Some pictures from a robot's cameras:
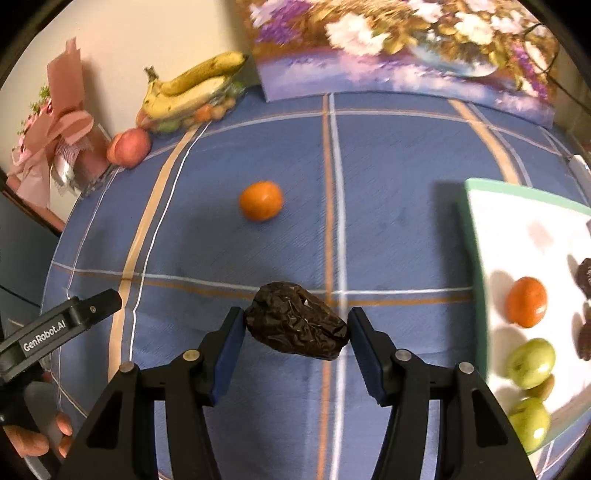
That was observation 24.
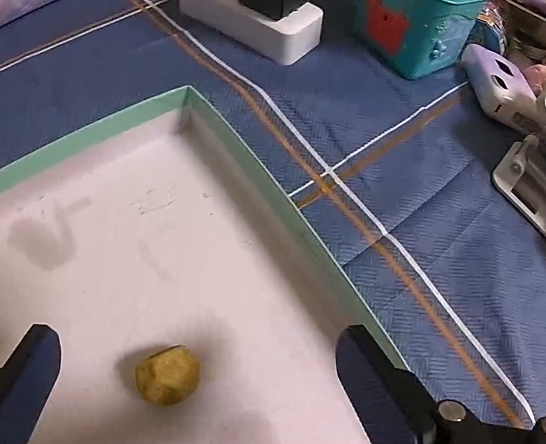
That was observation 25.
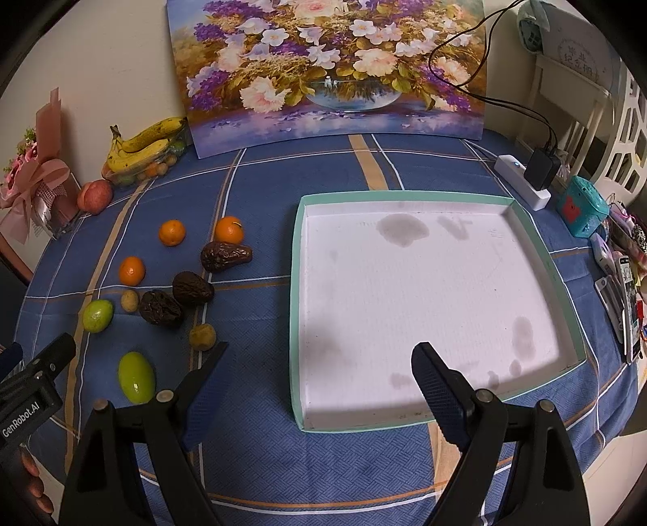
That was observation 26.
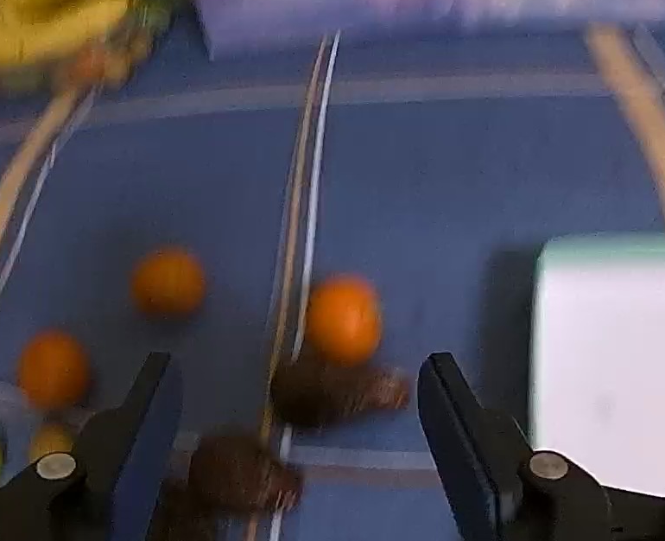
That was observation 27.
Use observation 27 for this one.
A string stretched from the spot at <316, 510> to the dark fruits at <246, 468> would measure 3.5 cm.
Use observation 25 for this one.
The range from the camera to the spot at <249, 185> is 19.7 cm.
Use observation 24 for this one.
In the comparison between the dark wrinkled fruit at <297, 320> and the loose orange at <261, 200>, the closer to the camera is the dark wrinkled fruit.
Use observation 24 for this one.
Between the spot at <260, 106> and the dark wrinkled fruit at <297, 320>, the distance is 32.6 cm.
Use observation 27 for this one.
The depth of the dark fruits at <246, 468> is 18.7 cm.
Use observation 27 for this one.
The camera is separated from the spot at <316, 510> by 19.8 cm.
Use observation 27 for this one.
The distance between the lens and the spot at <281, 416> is 20.5 cm.
